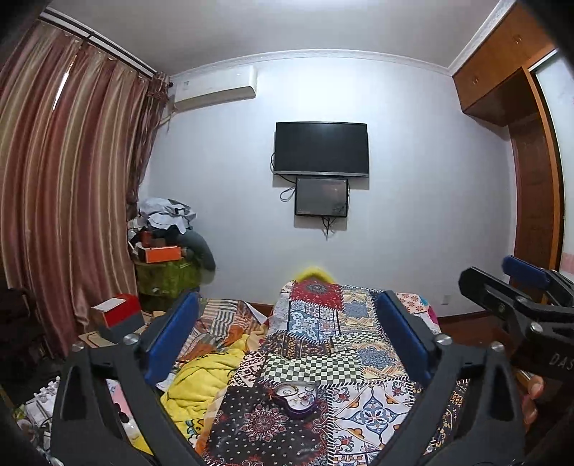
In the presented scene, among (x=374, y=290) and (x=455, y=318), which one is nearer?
(x=374, y=290)

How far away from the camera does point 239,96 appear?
1701mm

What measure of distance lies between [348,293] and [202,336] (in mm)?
722

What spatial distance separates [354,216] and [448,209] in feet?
2.846

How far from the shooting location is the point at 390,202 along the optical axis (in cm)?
160.2

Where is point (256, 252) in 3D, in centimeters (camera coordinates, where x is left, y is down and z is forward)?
(25.9, 17.7, 180.0)

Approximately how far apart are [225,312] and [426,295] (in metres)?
1.636

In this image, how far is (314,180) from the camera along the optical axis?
5.292 feet

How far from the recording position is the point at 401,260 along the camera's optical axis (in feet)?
5.323

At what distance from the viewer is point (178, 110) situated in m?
1.834

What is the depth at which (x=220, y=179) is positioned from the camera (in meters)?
1.799

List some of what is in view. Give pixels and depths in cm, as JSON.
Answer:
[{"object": "smaller screen", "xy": [322, 197], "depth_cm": 161.3}, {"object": "patchwork quilt", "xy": [323, 333], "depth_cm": 78.0}]

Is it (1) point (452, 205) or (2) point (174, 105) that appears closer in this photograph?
(1) point (452, 205)

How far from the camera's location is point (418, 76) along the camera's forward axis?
4.762ft

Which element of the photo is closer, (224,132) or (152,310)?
(152,310)

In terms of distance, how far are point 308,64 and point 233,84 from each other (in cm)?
71.5

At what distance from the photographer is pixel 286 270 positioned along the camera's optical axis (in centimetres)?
177.9

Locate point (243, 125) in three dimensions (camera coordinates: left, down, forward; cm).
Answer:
(38.6, -91.7, 173.8)
